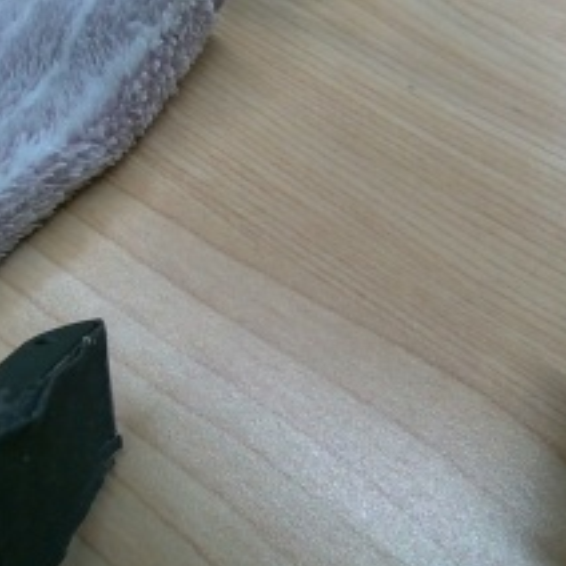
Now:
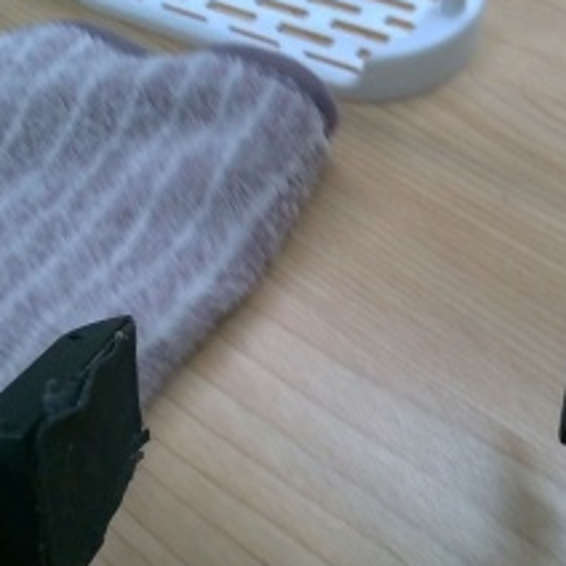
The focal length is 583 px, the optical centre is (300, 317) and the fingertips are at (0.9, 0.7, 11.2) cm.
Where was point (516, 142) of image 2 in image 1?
[426, 37]
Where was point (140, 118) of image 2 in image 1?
out of view
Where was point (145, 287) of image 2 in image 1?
out of view
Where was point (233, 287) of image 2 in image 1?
[89, 149]
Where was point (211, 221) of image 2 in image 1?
[67, 74]
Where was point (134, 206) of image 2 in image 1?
out of view
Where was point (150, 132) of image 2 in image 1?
out of view
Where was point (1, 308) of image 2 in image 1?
out of view
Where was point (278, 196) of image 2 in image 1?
[149, 51]
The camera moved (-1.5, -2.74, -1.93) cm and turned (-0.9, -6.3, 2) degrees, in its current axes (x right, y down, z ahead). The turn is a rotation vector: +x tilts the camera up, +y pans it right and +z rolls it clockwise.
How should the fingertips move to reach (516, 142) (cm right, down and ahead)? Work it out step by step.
Same point in image 1: (426, 37)
Lens distortion: small
Without the rotation = (426, 37) rotated by (0.9, 6.3, -2) degrees = (486, 12)
Shift in y = 12 - 142 = -130 px
Pixels from centre = 12 - 317 = -305 px
Depth = (focal length × move down - pixels from centre × move ahead) / shift = (583 × (-2.74) - (-305) × (-1.93)) / (-130) = (-1597.42 - 588.65) / (-130) = -2186.07 / (-130) = 16.8 cm
Right of the camera = (x - centre x) × depth / focal length = (516 - 300) × 16.8 / 583 = 6.2 cm
Down from the camera = (y - centre y) × depth / focal length = (142 - 317) × 16.8 / 583 = -5.0 cm
From the fingertips = (right, down, depth) - fingertips = (6.2, -5.0, 16.8) - (0.9, 0.7, 11.2) = (5.3, -5.7, 5.6) cm
Is that point where the fingertips would close? no
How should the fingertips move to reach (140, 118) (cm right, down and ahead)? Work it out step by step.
Same point in image 1: out of view, so can't triangulate
Depth ≈ 16.2 cm
Right of the camera = (x - centre x) × depth / focal length = (140 - 300) × 16.2 / 583 = -4.4 cm
Down from the camera = (y - centre y) × depth / focal length = (118 - 317) × 16.2 / 583 = -5.5 cm
From the fingertips = (right, down, depth) - fingertips = (-4.4, -5.5, 16.2) - (0.9, 0.7, 11.2) = (-5.3, -6.2, 5.0) cm
Is that point where the fingertips would close? no
